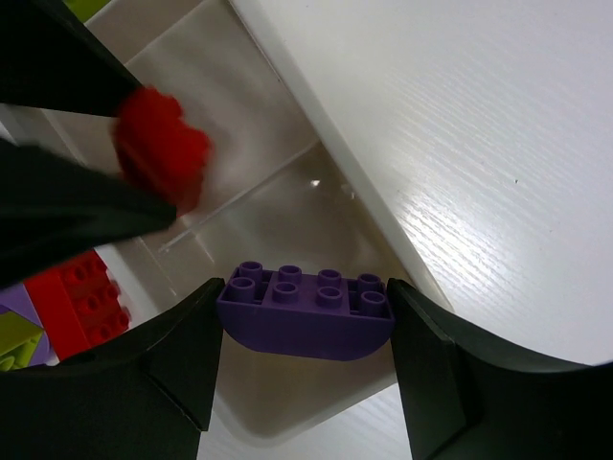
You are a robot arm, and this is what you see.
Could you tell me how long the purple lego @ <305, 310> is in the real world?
around 0.057 metres

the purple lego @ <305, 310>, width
around 0.029 metres

